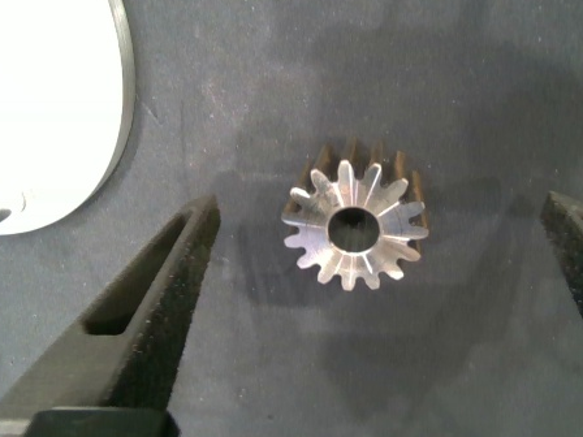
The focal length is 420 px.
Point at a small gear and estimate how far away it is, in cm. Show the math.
Location: (349, 220)
Edges: (290, 225), (423, 205)
Size in pixels = √((423 - 290)² + (225 - 205)²) = 134 px
Physical size ≈ 3.7 cm
Distance = focal length × physical size / size in pixels = 420 × 3.7 / 134 = 11.6 cm
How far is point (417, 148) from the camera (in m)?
0.14
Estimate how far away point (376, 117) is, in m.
0.13
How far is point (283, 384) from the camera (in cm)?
18.9
